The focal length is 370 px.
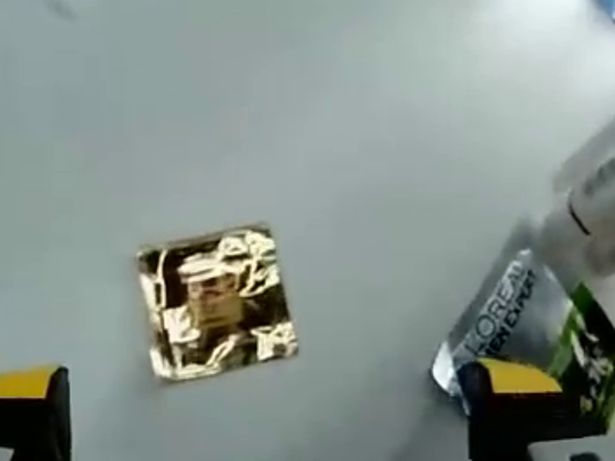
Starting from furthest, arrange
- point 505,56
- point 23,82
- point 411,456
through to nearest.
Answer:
point 505,56 > point 23,82 > point 411,456

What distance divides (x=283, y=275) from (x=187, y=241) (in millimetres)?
47

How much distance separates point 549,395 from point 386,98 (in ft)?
0.626

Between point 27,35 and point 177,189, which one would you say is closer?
point 177,189

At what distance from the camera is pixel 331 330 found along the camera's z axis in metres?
0.163

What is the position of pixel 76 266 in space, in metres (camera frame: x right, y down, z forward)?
(-0.109, 0.018, 0.150)

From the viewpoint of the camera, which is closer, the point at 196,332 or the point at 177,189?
the point at 196,332

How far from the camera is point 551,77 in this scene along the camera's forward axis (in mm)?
277

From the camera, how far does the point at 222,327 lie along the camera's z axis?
15.4 centimetres

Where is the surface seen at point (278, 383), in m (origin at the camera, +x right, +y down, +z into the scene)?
(-0.011, 0.066, 0.151)

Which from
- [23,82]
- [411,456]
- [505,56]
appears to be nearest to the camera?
[411,456]

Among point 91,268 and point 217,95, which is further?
point 217,95

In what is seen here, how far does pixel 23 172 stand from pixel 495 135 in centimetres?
29.8

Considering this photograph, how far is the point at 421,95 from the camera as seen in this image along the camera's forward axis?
22.7cm

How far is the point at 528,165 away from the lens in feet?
0.735

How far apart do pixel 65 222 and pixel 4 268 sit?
1.71 inches

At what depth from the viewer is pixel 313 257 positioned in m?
0.174

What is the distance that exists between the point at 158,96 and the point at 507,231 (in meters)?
0.221

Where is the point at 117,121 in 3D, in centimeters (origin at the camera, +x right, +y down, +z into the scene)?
(-10.5, -6.1, 18.2)

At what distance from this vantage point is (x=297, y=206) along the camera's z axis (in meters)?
0.182

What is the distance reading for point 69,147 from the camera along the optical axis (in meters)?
0.171

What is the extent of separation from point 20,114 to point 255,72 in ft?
0.509

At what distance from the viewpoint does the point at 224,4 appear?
0.231m
